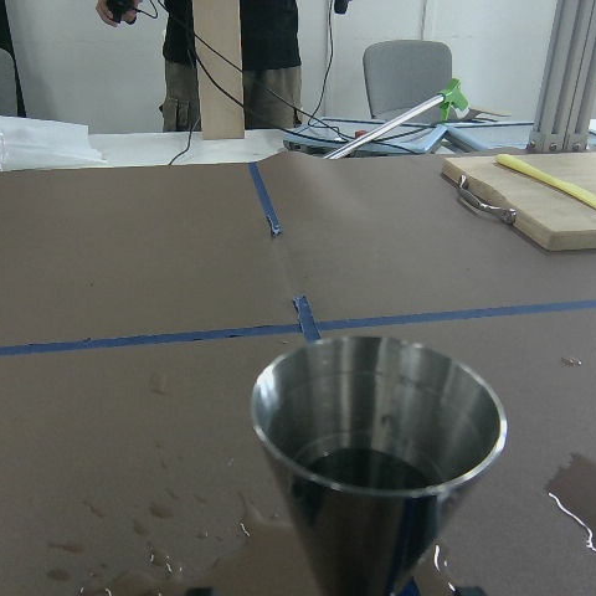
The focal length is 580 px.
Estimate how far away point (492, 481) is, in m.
0.251
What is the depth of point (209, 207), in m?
0.566
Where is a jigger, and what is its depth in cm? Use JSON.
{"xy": [376, 428], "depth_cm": 17.3}
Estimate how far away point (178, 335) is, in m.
0.357
